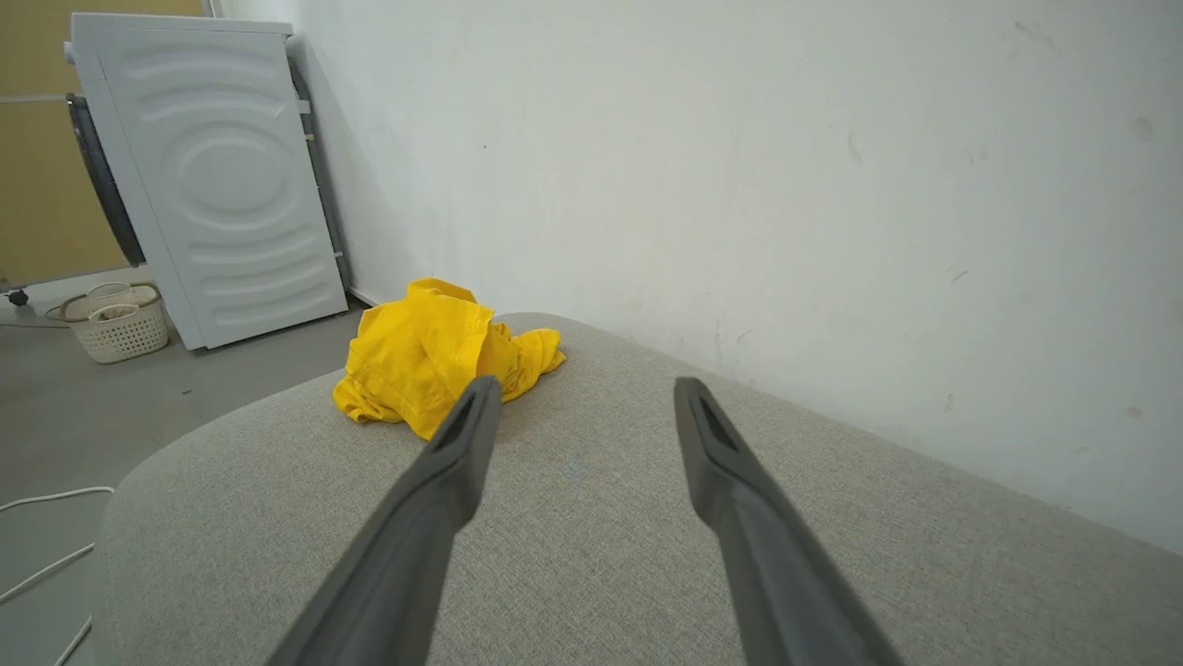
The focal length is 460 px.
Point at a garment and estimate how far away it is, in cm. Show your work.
Position in the image: (429, 343)
Edge pixels: (419, 436), (478, 304)
Span in pixels = √((478 − 419)² + (436 − 304)²) = 145 px
Actual span ≈ 11.6 cm
Depth = focal length × actual span / span in pixels = 460 × 11.6 / 145 = 36.8 cm
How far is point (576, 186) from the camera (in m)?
0.723
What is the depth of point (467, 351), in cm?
35.0
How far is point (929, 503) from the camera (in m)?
0.306
